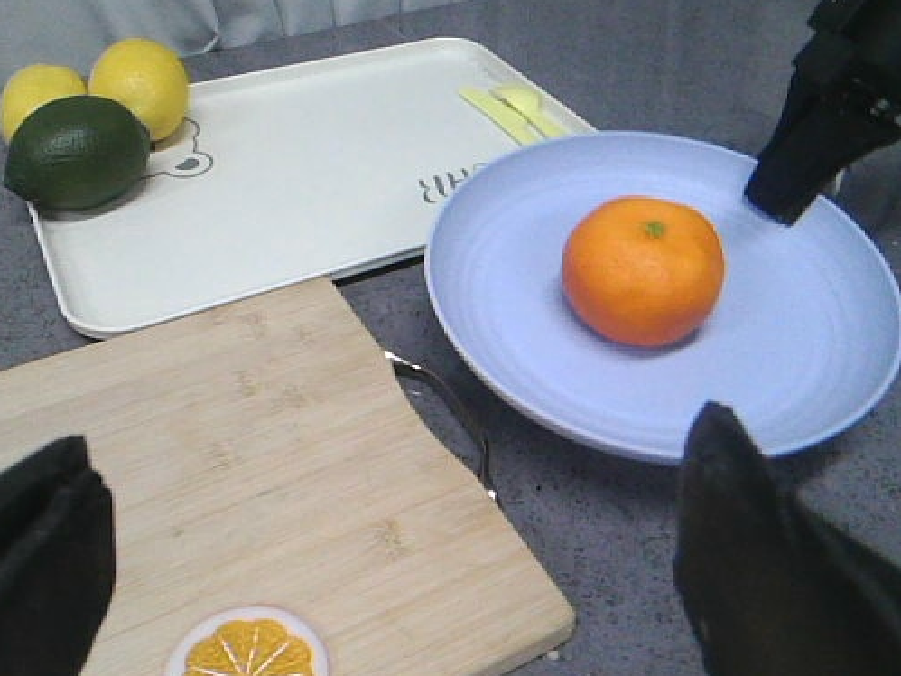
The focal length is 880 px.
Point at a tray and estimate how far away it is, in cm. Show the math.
Position in the image: (313, 169)
Opposite edges: (39, 239), (492, 123)
Size in pixels = sqrt((492 - 39)^2 + (239 - 123)^2) = 468 px
True size: about 32.6 cm
Depth = focal length * true size / size in pixels = 880 * 32.6 / 468 = 61.3 cm
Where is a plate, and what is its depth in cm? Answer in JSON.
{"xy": [798, 346], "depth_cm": 45.8}
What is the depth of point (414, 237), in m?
0.547
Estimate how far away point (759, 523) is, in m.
0.087
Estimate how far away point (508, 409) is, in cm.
43.7
